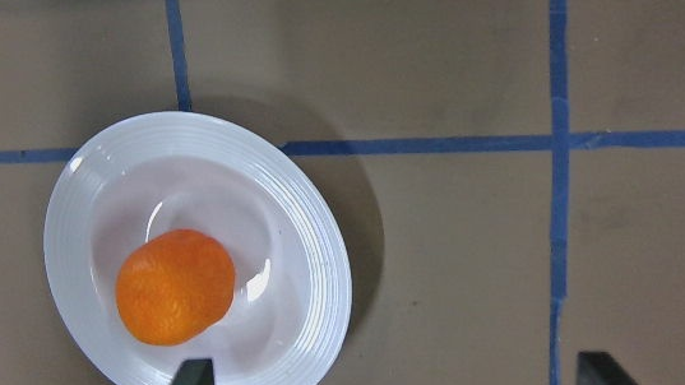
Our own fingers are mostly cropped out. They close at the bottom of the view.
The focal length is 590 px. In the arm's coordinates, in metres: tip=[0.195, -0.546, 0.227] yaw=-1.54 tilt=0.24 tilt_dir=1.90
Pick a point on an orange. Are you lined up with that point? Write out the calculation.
Orange: pixel (176, 279)
Where the gripper would land: (448, 186)
Gap right in the picture ~ -0.160 m
Gap up in the picture ~ -0.050 m
Picture right, in the arm's axes = (cos(yaw), sin(yaw)) = (cos(-1.54), sin(-1.54)) = (0.031, -1.000)
Picture up, in the arm's axes = (-sin(yaw), cos(yaw)) = (1.000, 0.031)
Move = gap right * picture right + gap up * picture up = -0.160 * (0.031, -1.000) + (-0.050) * (1.000, 0.031) = (-0.055, 0.158) m
Goal = tip + move = (0.195, -0.546) + (-0.055, 0.158) = (0.140, -0.388) m
Distance to move = sqrt((-0.055)**2 + 0.158**2) = 0.167 m
Lined up (within 0.02 m)? 0.167 >= 0.02, so no
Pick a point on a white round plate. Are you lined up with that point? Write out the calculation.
White round plate: pixel (160, 172)
Where the gripper would land: (448, 186)
Gap right in the picture ~ -0.191 m
Gap up in the picture ~ 0.008 m
Picture right, in the arm's axes = (cos(yaw), sin(yaw)) = (cos(-1.54), sin(-1.54)) = (0.031, -1.000)
Picture up, in the arm's axes = (-sin(yaw), cos(yaw)) = (1.000, 0.031)
Move = gap right * picture right + gap up * picture up = -0.191 * (0.031, -1.000) + 0.008 * (1.000, 0.031) = (0.002, 0.191) m
Goal = tip + move = (0.195, -0.546) + (0.002, 0.191) = (0.197, -0.355) m
Distance to move = sqrt(0.002**2 + 0.191**2) = 0.191 m
Lined up (within 0.02 m)? 0.191 >= 0.02, so no
